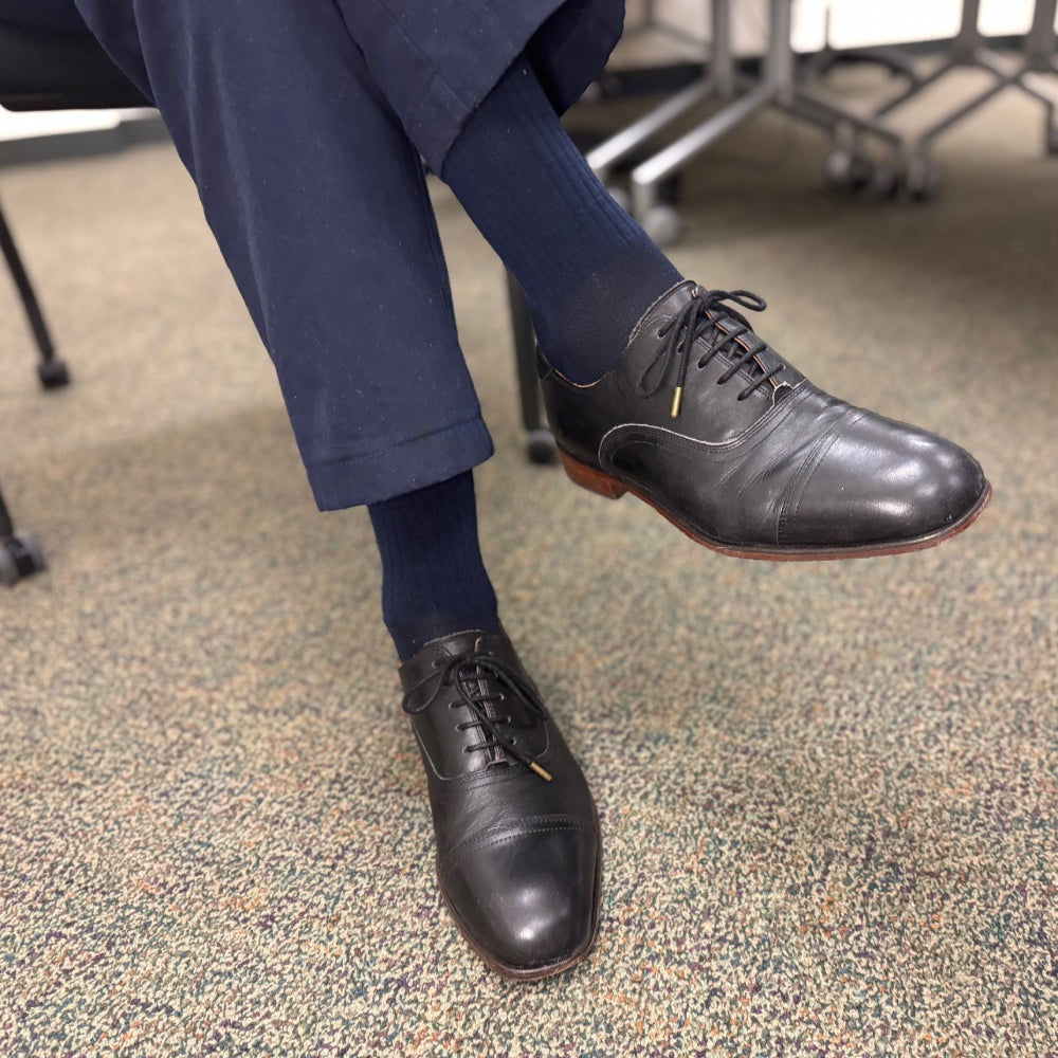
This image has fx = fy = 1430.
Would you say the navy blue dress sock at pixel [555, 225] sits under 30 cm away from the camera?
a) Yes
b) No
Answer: b
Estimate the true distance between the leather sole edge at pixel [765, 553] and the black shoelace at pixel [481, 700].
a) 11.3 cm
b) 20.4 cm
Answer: b
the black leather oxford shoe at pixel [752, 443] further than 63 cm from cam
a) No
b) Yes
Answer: b
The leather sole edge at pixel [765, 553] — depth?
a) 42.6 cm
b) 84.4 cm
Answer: b
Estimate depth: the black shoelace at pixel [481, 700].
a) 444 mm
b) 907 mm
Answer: b
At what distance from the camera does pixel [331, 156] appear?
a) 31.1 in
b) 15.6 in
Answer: a
